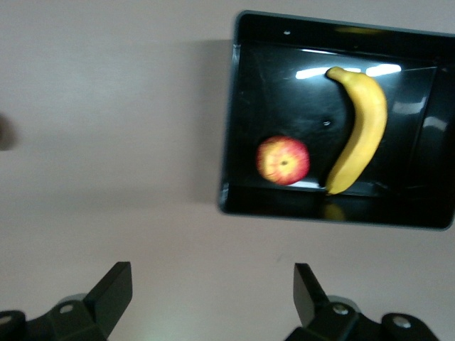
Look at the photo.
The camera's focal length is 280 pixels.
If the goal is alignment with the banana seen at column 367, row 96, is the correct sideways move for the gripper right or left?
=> right
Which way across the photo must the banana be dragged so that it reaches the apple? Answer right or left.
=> left
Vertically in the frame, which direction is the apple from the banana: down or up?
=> down
